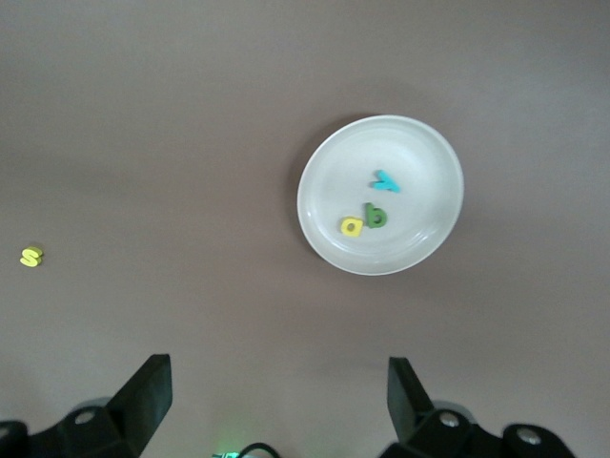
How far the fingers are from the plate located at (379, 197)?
328 mm in a straight line.
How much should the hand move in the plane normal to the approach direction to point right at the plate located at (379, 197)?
You'd move 104 mm to the right and 65 mm up.
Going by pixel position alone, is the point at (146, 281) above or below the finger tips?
The point at (146, 281) appears above the finger tips in the image.
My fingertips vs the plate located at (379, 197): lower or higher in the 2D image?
The fingertips are lower in the 2D image.
